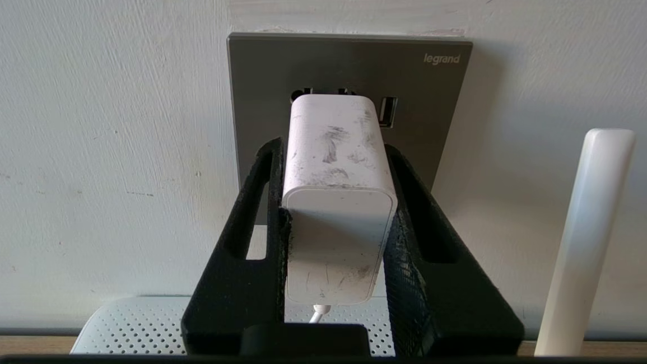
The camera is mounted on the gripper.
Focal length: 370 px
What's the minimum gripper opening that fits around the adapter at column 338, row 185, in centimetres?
3.0
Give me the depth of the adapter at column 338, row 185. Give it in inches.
3.7
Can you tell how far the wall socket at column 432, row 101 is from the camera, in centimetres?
14.1
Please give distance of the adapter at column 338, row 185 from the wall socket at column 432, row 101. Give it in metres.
0.070
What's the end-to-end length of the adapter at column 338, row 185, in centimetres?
7.1
